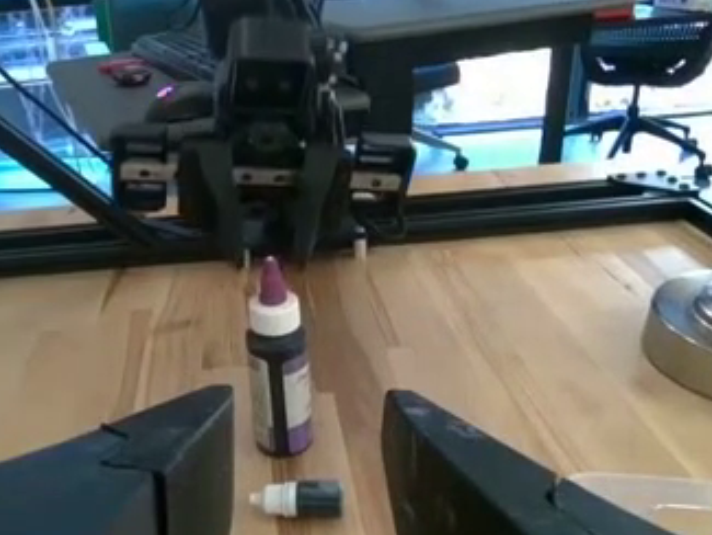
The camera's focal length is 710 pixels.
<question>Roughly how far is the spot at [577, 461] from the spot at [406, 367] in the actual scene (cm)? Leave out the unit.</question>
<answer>12.6</answer>
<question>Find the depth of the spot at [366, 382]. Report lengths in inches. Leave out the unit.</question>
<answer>18.6</answer>
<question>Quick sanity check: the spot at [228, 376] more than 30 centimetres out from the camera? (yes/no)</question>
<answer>Yes</answer>
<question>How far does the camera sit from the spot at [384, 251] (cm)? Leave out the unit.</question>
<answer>65.7</answer>
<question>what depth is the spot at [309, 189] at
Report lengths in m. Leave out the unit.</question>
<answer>0.419</answer>
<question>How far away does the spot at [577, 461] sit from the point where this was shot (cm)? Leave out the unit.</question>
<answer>40.7</answer>
